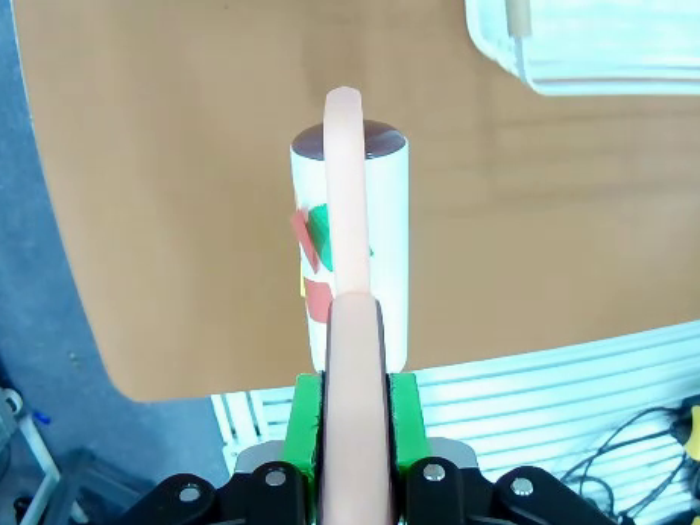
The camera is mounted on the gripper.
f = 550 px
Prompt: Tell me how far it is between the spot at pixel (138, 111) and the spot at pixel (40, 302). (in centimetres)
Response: About 104 centimetres, straight-line.

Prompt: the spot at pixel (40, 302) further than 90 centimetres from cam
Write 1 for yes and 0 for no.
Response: 1

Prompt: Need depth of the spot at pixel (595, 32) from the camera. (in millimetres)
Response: Depth: 399 millimetres.

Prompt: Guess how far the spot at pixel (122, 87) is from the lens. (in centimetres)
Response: That's 41 centimetres.

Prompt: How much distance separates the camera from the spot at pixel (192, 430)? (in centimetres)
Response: It's about 137 centimetres away.

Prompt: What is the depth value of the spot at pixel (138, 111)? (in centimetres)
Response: Approximately 42 centimetres.

